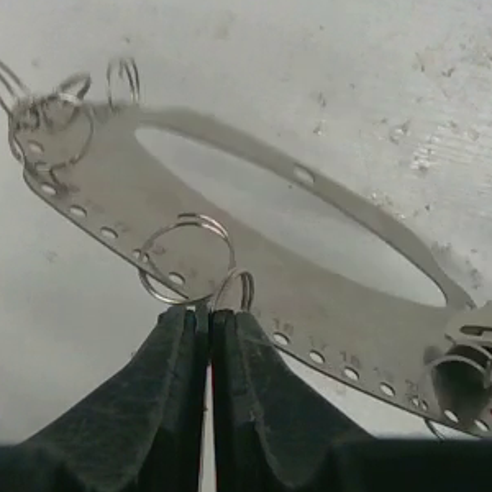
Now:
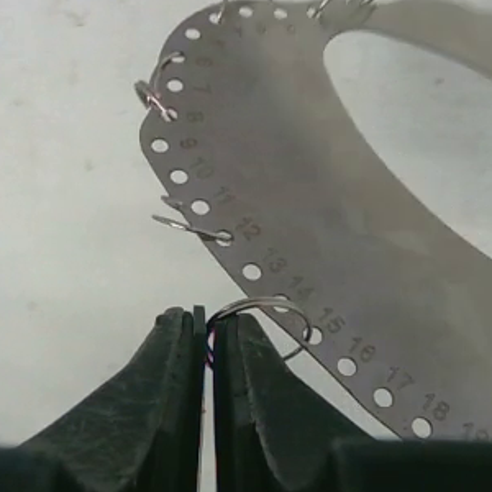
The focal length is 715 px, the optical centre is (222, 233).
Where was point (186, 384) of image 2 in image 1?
on the gripper
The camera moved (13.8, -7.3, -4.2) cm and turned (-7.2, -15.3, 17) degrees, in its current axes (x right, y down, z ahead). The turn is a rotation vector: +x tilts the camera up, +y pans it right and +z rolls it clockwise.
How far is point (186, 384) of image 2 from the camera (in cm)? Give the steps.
Same point in image 1: it moves with the camera, so can't triangulate
Depth ~ 10.8 cm
